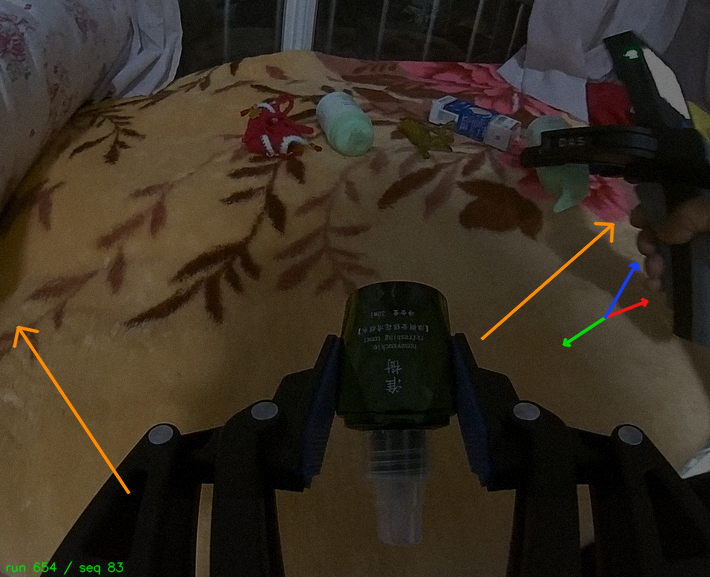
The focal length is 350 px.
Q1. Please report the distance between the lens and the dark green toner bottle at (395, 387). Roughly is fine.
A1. roughly 10cm

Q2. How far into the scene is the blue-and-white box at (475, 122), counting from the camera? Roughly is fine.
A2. roughly 39cm

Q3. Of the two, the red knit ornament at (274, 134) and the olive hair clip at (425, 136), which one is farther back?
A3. the olive hair clip

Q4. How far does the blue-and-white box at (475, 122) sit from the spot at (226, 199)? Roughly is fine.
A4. roughly 32cm

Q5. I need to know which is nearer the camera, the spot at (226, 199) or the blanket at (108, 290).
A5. the blanket at (108, 290)

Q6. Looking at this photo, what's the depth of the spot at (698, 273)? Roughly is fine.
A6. roughly 14cm

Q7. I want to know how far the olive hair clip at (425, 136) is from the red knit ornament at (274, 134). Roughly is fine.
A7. roughly 16cm

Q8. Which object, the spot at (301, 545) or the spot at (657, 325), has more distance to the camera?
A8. the spot at (657, 325)

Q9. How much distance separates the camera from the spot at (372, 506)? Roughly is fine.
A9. roughly 13cm

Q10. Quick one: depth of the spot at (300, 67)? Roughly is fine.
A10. roughly 48cm

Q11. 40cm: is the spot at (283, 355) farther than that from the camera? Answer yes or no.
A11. no

